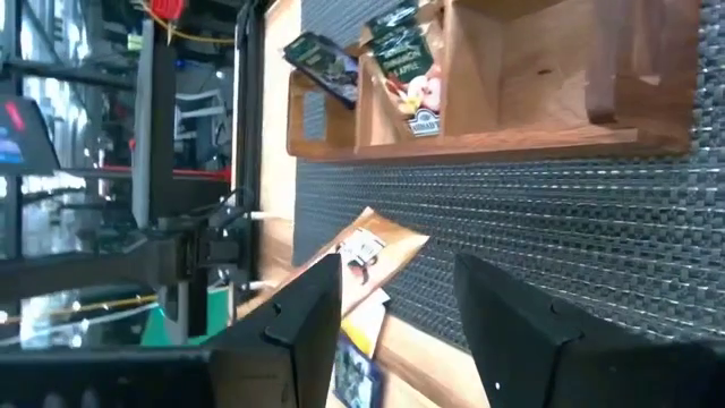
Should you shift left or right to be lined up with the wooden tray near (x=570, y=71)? right
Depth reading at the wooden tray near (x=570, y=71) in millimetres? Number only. 165
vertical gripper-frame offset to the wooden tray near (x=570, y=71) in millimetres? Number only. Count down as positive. -54
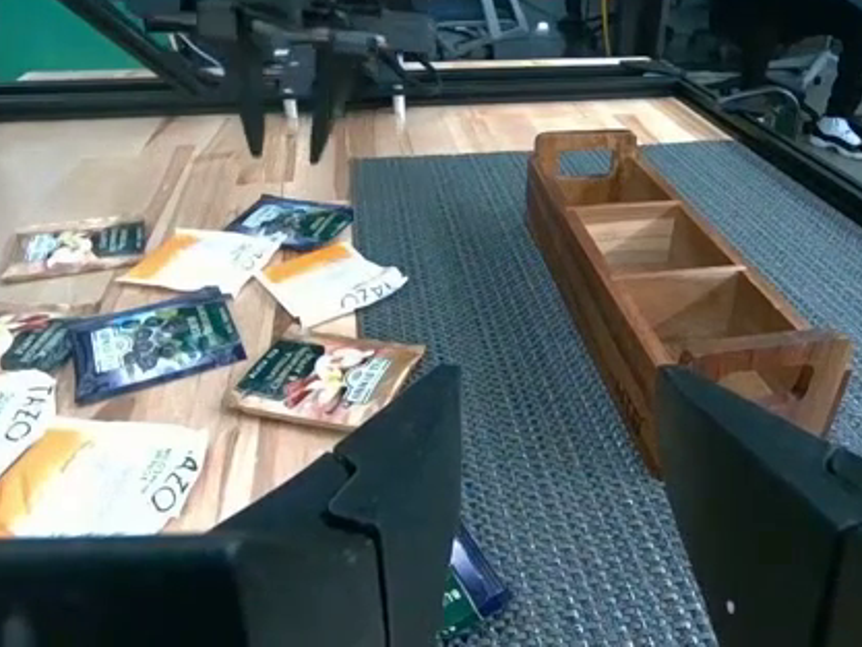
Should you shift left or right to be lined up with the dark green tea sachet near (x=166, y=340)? left
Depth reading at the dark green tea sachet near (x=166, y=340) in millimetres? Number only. 346
